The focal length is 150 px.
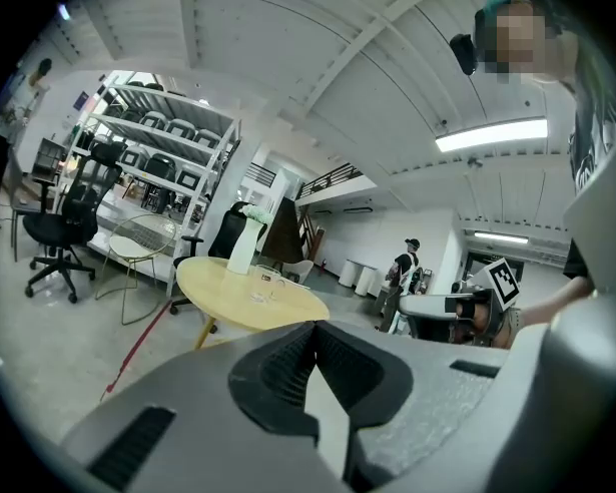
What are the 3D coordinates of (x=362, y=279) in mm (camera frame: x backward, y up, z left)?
(-3554, -802, -1328)

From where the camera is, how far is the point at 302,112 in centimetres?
178.4

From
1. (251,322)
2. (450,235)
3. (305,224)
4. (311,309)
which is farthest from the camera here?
(305,224)

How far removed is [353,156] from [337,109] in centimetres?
80.8

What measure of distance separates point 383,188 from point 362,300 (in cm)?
242.1

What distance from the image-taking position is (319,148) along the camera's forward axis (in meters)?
7.23

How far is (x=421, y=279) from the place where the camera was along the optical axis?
1922 mm

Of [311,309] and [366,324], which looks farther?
[366,324]

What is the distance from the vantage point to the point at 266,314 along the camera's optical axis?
376 mm

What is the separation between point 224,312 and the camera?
0.30 m

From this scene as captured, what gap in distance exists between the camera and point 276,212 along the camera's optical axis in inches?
148.42

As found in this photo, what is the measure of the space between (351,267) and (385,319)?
2020mm

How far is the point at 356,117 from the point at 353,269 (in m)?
3.45

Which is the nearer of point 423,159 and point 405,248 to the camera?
point 423,159

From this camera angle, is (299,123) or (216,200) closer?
(216,200)

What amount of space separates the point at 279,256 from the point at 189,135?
351.0 cm

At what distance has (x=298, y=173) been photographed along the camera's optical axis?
746.9cm

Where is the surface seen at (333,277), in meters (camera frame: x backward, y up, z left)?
(-4.686, -0.968, -0.789)

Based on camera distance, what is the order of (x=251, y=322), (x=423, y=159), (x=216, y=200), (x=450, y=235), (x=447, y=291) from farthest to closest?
(x=447, y=291) → (x=450, y=235) → (x=423, y=159) → (x=216, y=200) → (x=251, y=322)

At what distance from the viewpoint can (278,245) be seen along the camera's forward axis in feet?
14.94

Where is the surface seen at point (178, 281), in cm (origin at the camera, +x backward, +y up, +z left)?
(-32.5, -9.0, 34.0)

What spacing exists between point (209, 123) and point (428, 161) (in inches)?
120.03

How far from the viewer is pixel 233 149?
1625mm
